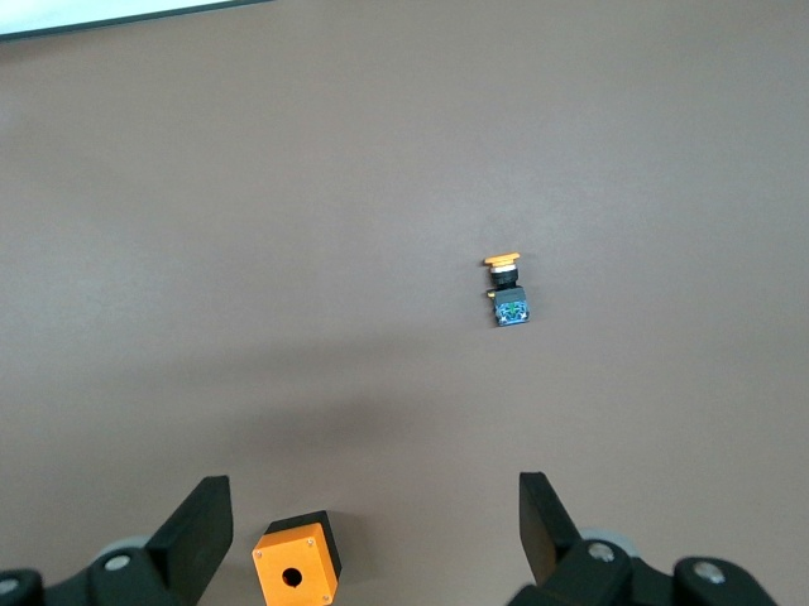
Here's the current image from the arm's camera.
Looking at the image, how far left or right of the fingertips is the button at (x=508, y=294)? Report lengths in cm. 12.5 cm to the right
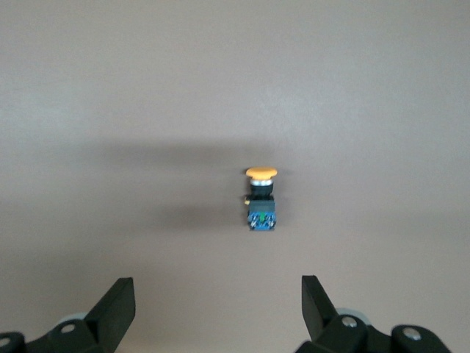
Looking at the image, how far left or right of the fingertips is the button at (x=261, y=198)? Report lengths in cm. 4.4 cm to the right
